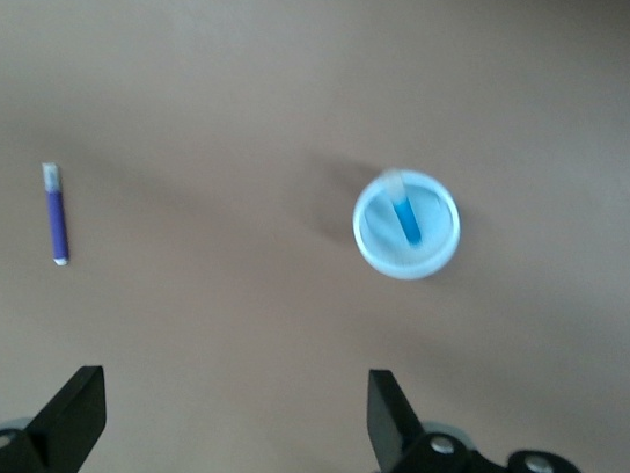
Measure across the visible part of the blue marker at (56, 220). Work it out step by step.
True span ≈ 13.2 cm
Opposite edges: (50, 164), (62, 264)
Apparent span = √((62 - 50)² + (264 - 164)²) = 101 px
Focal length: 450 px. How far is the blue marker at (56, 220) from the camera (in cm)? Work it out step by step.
Distance from the camera = focal length × true span / apparent span = 450 × 13.2 / 101 = 58.8 cm
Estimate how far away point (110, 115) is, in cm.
54.8
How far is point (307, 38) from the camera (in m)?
0.477
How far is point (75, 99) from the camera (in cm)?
55.6
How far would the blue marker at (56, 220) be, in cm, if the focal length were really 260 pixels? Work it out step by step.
Distance from the camera = focal length × true span / apparent span = 260 × 13.2 / 101 = 34.0 cm
